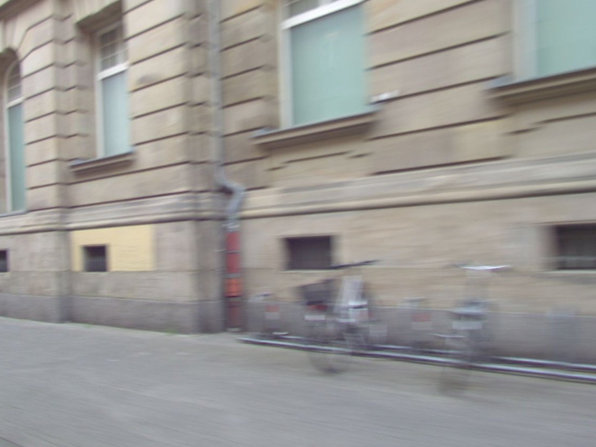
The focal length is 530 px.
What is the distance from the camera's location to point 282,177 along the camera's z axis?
8.26m

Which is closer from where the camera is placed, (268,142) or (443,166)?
(443,166)

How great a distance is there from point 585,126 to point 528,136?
53 cm

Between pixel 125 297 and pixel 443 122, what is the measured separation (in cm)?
554

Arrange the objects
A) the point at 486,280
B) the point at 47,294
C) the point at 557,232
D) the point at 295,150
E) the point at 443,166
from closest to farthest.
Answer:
the point at 486,280 → the point at 557,232 → the point at 443,166 → the point at 295,150 → the point at 47,294

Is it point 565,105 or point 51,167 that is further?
point 51,167

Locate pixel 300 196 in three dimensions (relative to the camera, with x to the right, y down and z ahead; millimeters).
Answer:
(20, -374, 7859)

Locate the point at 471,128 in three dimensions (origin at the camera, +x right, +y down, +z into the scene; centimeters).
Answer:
(200, -108, 679)

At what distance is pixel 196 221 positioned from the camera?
797 cm

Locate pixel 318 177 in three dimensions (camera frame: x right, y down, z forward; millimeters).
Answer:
(264, -654, 7930)

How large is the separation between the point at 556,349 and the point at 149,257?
5.67 m

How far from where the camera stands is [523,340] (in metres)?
6.23

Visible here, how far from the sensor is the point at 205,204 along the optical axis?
8235 millimetres

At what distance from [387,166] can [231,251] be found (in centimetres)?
257

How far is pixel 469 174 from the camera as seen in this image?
6.72 m

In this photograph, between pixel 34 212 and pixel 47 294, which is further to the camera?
pixel 34 212

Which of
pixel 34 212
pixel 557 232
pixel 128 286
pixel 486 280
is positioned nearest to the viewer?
pixel 486 280

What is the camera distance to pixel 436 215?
6.69 metres

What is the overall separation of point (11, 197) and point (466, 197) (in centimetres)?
1006

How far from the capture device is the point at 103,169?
947 centimetres

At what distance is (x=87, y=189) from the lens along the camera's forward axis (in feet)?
31.9

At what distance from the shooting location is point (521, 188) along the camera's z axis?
623 centimetres

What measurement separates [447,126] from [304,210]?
2.07 meters
